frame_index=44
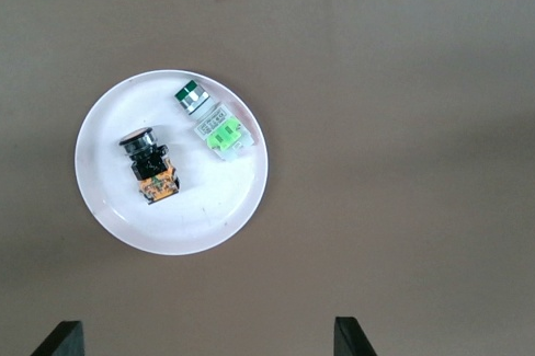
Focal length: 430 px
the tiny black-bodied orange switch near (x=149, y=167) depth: 15.6 inches
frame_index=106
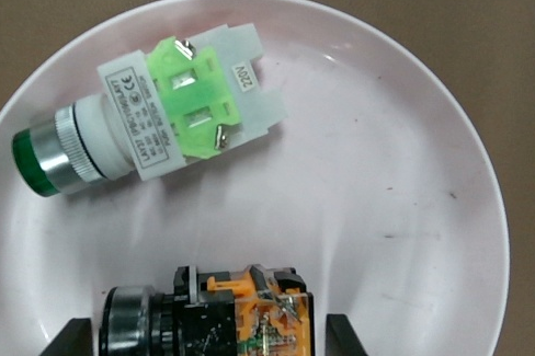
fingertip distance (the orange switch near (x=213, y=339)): 1.4 inches
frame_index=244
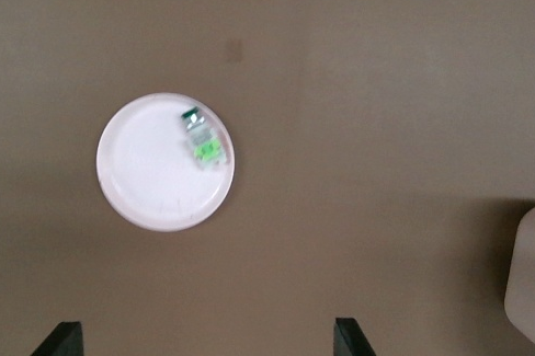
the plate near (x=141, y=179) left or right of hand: left
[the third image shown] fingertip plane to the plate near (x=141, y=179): 16.9 inches
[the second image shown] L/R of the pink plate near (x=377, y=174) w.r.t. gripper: right
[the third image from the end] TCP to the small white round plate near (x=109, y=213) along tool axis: 10.5 inches
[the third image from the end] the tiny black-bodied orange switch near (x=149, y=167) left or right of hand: left
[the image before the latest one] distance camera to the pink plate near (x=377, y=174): 6.1 inches
